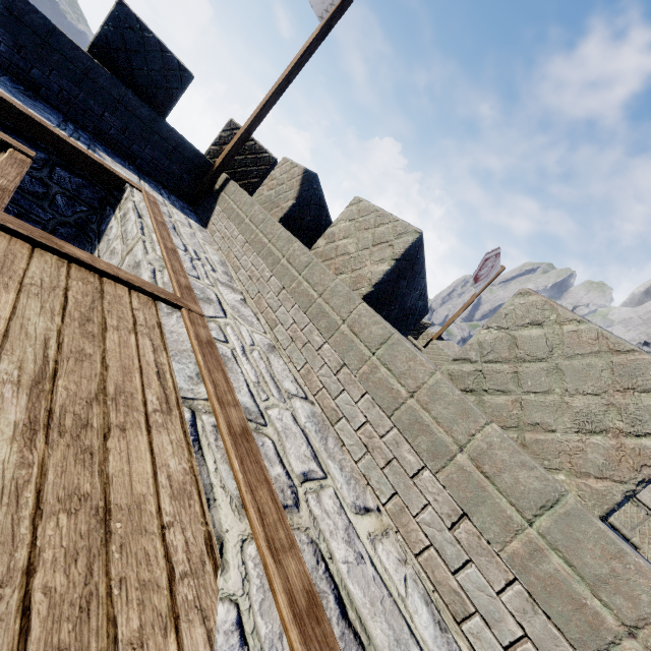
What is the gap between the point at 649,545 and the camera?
7.98m

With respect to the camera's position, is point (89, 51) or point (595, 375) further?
point (89, 51)

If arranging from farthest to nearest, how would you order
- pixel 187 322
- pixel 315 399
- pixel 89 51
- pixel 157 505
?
pixel 89 51 → pixel 315 399 → pixel 187 322 → pixel 157 505

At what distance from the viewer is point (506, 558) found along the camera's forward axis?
6.16 feet

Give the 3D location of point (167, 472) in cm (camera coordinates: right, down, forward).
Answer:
(-67, 62, 137)

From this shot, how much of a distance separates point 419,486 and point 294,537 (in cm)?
113

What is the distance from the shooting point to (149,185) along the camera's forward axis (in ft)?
18.9

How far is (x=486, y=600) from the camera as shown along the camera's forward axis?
1868 mm

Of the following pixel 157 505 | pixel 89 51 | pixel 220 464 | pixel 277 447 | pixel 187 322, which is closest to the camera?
pixel 157 505

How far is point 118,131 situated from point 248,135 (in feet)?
7.43

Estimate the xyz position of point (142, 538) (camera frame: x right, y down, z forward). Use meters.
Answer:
(-0.62, 0.72, 1.10)

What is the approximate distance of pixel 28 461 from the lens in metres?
1.04

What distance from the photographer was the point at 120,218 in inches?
169

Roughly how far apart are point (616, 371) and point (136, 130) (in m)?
7.55

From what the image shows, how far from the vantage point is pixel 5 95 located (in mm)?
3873

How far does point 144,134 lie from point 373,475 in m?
6.87

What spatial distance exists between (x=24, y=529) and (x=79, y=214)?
544cm

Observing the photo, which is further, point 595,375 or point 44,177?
point 44,177

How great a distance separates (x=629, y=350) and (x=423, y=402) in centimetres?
135

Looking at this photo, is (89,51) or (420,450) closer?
(420,450)

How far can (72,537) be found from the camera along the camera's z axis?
97cm

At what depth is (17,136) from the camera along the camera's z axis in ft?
13.8

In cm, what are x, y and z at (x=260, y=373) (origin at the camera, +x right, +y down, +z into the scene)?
(-56, 42, 281)
